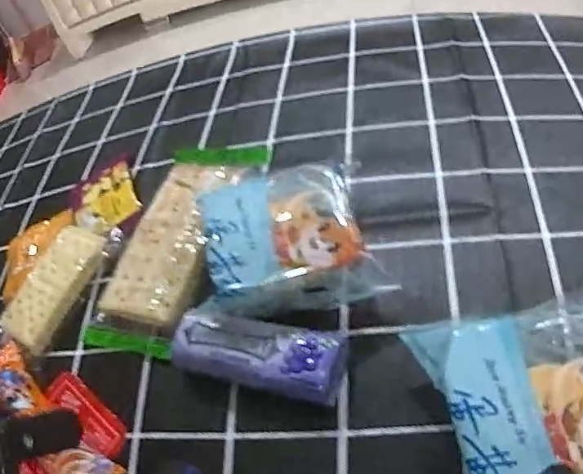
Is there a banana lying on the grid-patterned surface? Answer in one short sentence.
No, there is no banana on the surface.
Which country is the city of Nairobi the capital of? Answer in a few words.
Kenya
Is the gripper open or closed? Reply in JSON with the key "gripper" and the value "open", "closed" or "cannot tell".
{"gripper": "cannot tell"}
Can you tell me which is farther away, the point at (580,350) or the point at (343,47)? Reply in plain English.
I'd go with the point at (343,47).
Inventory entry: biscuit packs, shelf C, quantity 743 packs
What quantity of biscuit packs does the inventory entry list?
743 packs
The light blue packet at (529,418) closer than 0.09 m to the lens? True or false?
False
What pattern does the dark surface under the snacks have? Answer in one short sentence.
It has a grid of white lines.
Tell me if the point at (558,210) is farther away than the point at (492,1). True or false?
False
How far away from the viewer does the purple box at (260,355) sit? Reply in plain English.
Close to 0.199 m.
